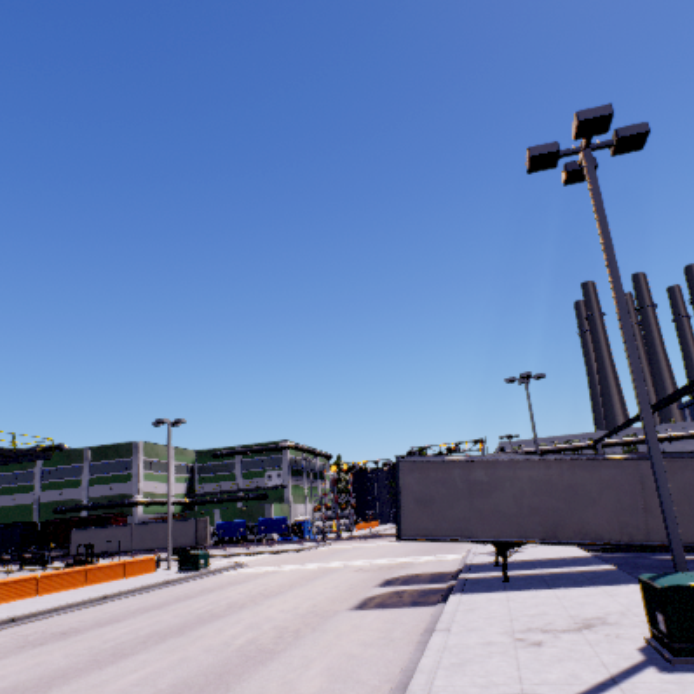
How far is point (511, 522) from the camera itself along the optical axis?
1795 centimetres

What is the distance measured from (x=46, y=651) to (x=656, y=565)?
23213 millimetres

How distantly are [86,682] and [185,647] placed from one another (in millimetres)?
2816

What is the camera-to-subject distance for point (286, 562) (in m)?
37.9

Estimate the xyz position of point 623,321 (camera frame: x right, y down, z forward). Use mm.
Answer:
(5470, -464, 11073)

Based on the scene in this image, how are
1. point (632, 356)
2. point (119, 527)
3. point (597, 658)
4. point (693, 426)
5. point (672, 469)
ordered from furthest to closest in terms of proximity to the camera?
point (693, 426)
point (119, 527)
point (672, 469)
point (632, 356)
point (597, 658)

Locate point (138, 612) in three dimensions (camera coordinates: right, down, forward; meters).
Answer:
(-7.48, 9.61, 19.76)

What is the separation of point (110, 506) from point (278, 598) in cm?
6276

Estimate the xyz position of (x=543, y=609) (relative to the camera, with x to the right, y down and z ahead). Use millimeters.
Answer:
(4581, 6165, 12868)

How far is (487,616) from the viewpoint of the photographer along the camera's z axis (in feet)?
41.4

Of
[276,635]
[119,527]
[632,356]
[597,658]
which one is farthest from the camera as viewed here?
[119,527]

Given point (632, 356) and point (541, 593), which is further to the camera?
point (541, 593)

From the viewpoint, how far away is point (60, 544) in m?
70.8

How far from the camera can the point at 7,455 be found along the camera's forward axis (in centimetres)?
3215

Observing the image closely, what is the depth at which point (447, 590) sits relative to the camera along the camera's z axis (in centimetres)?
1846

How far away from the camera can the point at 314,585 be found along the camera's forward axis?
23.6 meters

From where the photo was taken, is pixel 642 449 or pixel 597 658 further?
pixel 642 449

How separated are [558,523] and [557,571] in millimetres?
2982

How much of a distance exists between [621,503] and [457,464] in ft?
16.8

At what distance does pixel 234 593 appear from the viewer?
904 inches

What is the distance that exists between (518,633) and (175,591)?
19498 millimetres

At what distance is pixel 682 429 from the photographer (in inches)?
2897

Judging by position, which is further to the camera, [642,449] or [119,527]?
[642,449]
